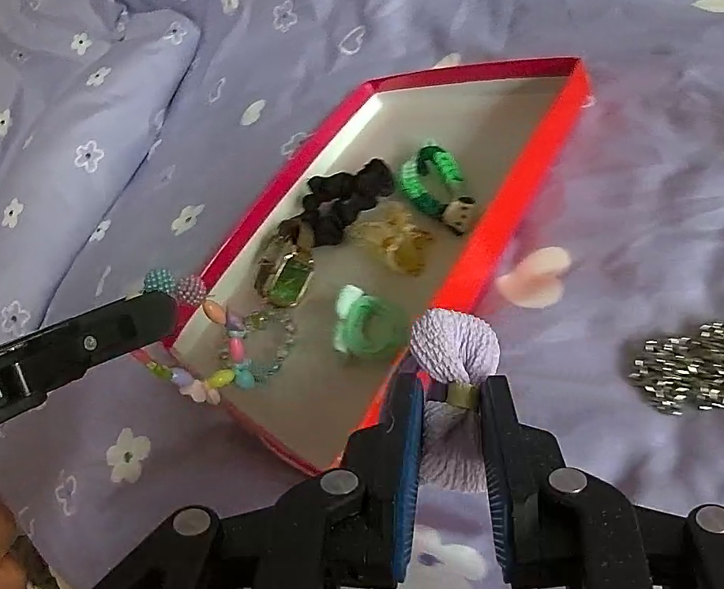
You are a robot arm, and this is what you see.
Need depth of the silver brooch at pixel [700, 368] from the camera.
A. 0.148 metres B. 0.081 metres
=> A
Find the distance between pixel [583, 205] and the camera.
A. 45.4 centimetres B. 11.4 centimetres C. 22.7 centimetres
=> C
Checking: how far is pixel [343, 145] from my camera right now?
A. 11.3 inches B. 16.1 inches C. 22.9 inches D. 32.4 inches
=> B
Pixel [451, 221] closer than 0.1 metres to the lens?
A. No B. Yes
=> A
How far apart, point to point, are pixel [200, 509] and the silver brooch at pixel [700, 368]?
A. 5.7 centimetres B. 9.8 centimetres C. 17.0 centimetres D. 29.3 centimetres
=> C
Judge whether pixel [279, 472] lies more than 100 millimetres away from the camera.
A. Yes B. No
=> A
